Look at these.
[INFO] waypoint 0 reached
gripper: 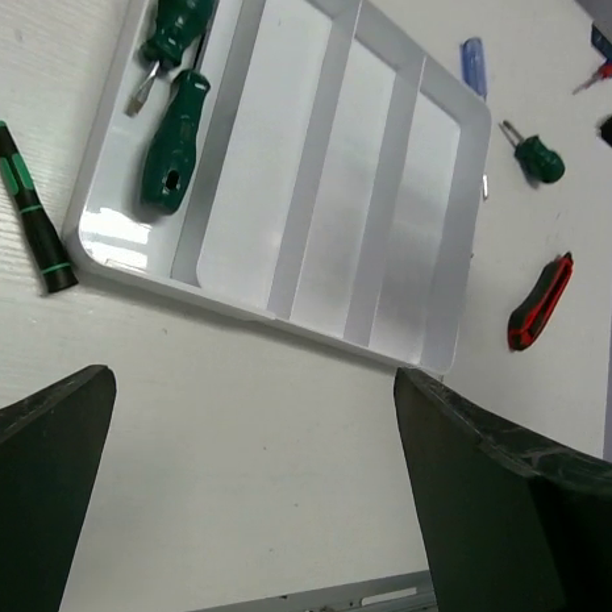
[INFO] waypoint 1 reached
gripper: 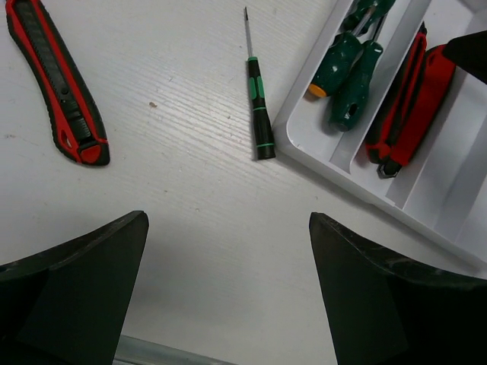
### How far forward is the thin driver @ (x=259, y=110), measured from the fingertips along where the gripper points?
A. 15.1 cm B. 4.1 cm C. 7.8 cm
A

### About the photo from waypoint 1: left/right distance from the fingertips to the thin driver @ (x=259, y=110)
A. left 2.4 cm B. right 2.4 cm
B

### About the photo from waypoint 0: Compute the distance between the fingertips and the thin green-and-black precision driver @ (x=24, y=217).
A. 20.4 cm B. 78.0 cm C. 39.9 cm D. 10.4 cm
A

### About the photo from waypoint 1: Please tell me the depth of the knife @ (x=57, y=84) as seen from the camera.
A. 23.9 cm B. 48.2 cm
A

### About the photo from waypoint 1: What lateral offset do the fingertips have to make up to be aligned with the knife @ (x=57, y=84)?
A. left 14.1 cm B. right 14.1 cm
A

